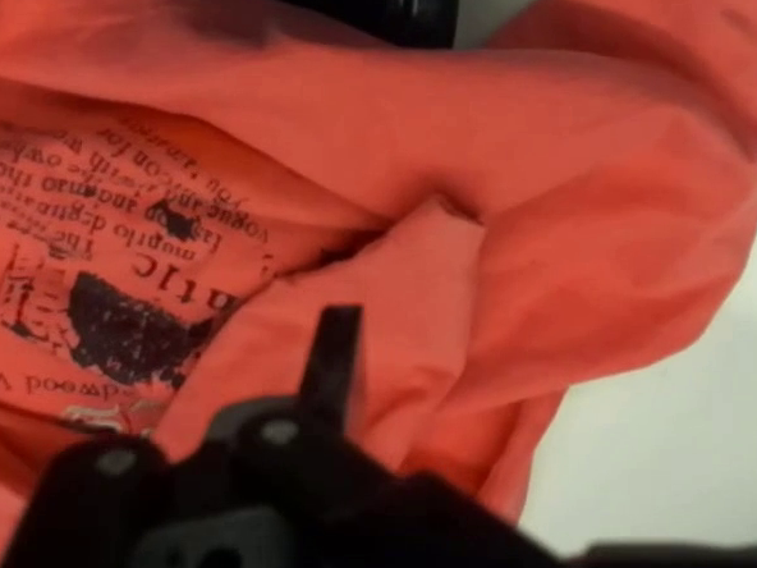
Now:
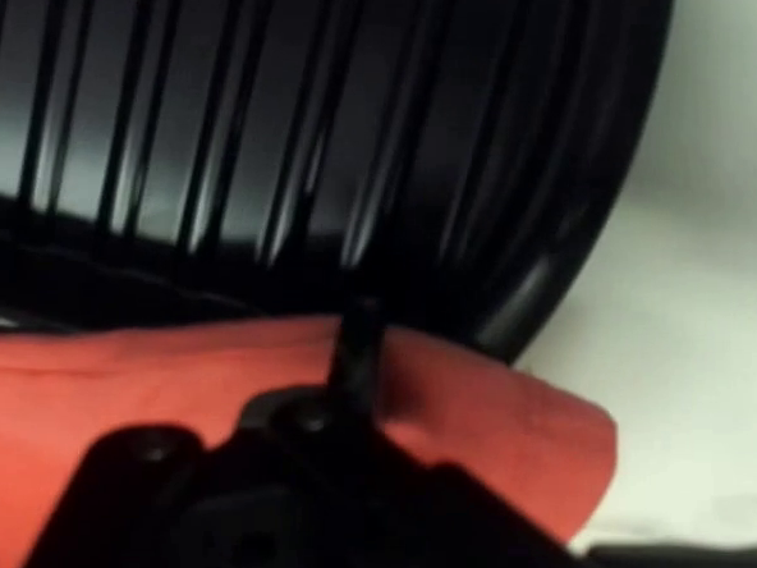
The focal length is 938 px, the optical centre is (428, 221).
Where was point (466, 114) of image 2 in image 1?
hidden
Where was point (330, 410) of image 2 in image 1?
on the gripper
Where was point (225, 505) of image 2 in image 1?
on the gripper
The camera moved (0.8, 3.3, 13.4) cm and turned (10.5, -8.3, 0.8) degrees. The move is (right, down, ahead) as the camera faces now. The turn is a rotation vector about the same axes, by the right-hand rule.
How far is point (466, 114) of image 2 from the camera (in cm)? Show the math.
In image 1: hidden, so can't triangulate
Depth by eye ≈ 18.7 cm
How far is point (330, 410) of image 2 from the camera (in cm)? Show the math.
In image 1: it moves with the camera, so can't triangulate
Depth by eye ≈ 12.0 cm
